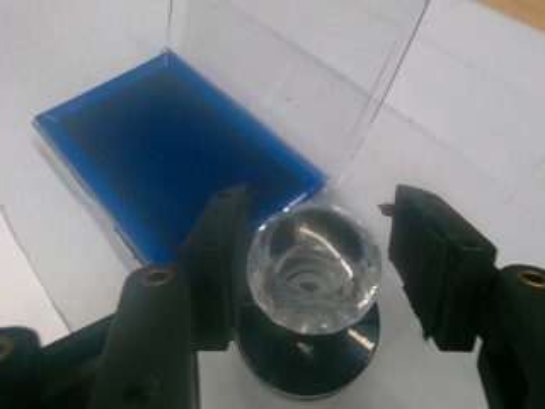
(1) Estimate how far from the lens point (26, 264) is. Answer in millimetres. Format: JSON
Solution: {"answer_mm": 170}
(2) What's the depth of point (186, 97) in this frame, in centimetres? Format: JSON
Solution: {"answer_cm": 20.6}
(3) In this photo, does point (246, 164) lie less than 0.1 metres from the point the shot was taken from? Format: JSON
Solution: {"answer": false}
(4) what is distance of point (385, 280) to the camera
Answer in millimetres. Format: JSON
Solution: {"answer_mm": 161}
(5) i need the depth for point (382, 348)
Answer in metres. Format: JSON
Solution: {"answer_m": 0.146}
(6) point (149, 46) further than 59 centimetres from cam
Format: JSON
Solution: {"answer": false}
